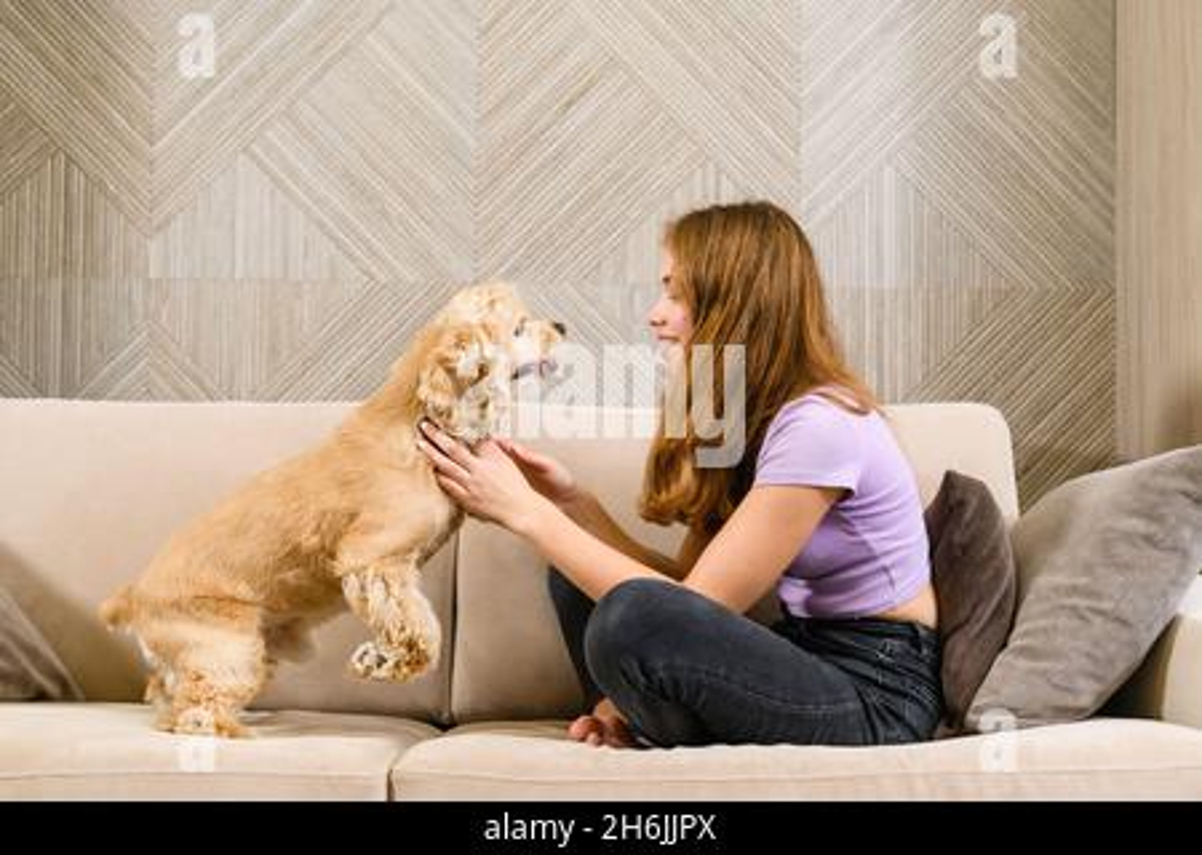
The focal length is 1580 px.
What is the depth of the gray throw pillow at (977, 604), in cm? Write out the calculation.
Endpoints: (944, 473), (963, 731)
Real size ≈ 36.4 cm
Size in the image = √((963 - 944)² + (731 - 473)²) = 259 px
Distance = focal length × real size / size in the image = 1580 × 36.4 / 259 = 222.1 cm
